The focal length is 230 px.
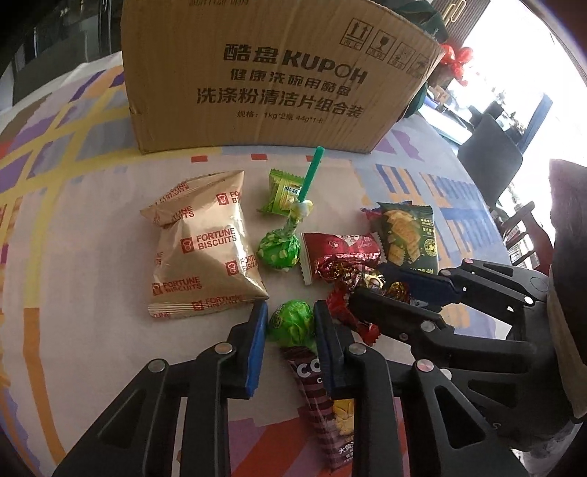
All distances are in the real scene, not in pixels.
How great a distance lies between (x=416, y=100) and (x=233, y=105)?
0.318 meters

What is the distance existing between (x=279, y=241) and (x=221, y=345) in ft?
0.209

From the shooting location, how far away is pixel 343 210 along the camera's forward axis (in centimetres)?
17.5

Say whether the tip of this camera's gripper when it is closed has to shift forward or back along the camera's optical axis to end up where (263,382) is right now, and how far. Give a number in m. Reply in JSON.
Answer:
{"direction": "back", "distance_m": 0.022}

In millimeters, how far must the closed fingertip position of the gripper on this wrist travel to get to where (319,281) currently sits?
26

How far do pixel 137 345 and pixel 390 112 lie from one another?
0.850ft

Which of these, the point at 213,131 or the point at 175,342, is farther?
the point at 213,131

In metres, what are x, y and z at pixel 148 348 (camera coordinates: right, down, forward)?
(-0.079, 0.054, 0.098)

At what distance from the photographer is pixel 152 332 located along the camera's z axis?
10.2 centimetres

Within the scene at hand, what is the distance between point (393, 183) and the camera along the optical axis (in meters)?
0.214

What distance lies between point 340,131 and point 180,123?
135 mm

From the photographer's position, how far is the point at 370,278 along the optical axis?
126 mm

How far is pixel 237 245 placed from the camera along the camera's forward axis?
110mm

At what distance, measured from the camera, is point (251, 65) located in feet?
0.345

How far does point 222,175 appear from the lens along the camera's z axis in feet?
0.401

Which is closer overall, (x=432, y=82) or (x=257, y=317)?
(x=257, y=317)

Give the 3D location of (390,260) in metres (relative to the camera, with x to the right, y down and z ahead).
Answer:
(0.069, 0.007, 0.144)

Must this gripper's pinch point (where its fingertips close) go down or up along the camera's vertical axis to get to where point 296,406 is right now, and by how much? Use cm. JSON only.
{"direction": "down", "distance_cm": 5.5}

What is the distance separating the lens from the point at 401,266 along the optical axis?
0.141 meters

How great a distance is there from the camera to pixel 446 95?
166.8cm

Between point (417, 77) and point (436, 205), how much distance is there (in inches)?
6.04

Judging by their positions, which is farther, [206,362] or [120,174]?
[120,174]

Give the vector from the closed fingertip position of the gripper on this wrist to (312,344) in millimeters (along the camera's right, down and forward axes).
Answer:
(12, 16, -17)

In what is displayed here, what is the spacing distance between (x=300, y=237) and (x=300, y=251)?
11 mm

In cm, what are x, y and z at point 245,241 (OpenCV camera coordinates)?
(-2.4, -0.4, 11.5)

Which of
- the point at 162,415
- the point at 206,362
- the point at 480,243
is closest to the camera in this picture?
the point at 162,415

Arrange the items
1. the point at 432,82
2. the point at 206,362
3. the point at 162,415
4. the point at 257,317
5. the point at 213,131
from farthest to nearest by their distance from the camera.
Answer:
1. the point at 432,82
2. the point at 213,131
3. the point at 257,317
4. the point at 206,362
5. the point at 162,415
